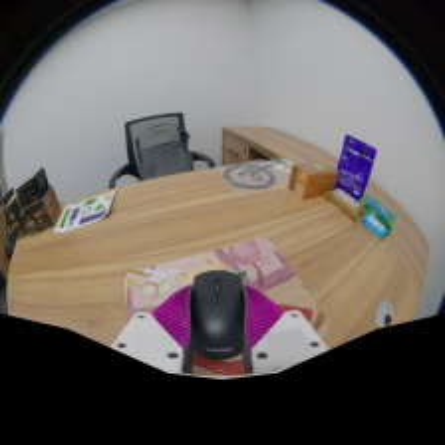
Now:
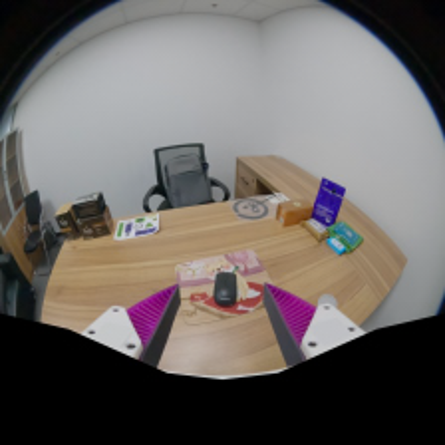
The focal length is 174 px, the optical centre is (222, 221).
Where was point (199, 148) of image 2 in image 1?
[178, 117]
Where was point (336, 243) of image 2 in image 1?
[375, 222]
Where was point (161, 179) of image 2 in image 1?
[133, 156]
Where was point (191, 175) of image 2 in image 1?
[168, 148]
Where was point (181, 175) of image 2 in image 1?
[156, 148]
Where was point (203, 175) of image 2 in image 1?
[183, 147]
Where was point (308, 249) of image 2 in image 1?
[346, 232]
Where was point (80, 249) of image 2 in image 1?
[26, 249]
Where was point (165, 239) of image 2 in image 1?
[116, 227]
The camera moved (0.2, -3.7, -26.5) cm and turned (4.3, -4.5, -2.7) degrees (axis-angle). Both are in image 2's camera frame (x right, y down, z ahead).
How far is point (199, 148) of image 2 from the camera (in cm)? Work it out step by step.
In image 1: (178, 117)
Lens distortion: too large to triangulate
Estimated depth ≈ 135.2 cm
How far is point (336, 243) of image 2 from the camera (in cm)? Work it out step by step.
In image 1: (375, 222)
Lens distortion: too large to triangulate
Estimated depth ≈ 56.1 cm
